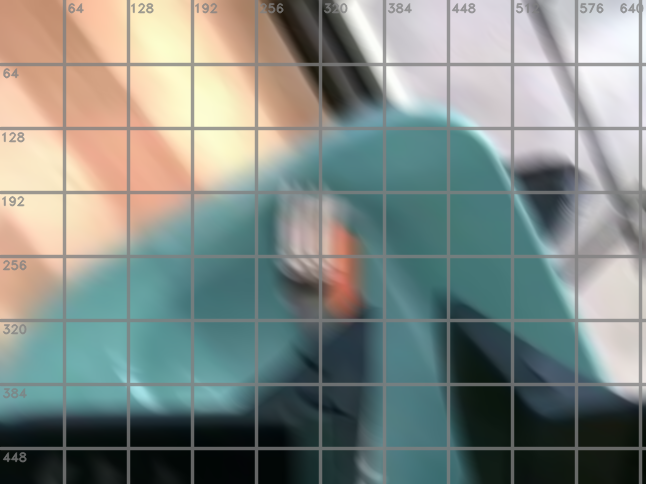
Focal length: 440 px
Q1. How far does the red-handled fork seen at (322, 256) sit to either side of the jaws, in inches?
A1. 1.1 to the left

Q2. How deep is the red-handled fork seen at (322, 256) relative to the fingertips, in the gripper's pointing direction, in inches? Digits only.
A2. 2.3

